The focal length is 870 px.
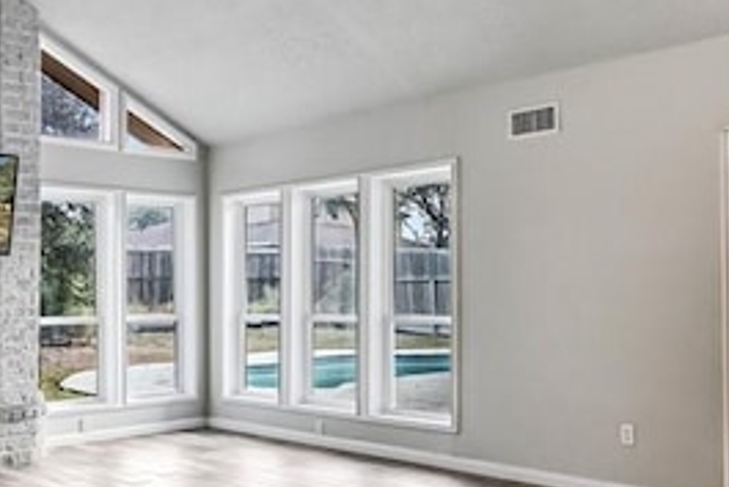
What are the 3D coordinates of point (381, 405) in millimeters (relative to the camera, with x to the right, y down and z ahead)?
(110, 1320, 7033)

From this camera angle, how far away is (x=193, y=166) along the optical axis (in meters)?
8.22

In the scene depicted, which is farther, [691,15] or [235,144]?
[235,144]

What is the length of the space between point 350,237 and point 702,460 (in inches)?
129

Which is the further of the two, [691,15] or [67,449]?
[67,449]

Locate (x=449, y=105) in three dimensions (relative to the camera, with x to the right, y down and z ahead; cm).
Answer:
(58, -97, 657)

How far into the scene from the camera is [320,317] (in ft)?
24.9

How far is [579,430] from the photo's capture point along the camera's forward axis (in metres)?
5.75

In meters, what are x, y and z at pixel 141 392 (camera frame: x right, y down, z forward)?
(-2.09, 1.39, 7.84)

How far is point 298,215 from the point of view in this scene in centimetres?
770

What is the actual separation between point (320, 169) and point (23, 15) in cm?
267

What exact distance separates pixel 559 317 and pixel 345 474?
181cm

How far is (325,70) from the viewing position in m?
6.66

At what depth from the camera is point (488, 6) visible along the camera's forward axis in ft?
18.2

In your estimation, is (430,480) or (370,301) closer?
(430,480)

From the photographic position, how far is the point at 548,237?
5975 mm

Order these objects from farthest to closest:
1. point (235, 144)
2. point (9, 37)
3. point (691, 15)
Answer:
point (235, 144)
point (9, 37)
point (691, 15)

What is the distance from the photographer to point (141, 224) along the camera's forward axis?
795 cm

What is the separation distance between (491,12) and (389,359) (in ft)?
9.24

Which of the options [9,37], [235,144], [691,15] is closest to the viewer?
[691,15]

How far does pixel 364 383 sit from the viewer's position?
704 cm

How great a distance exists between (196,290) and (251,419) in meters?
1.35

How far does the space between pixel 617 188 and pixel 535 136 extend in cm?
69
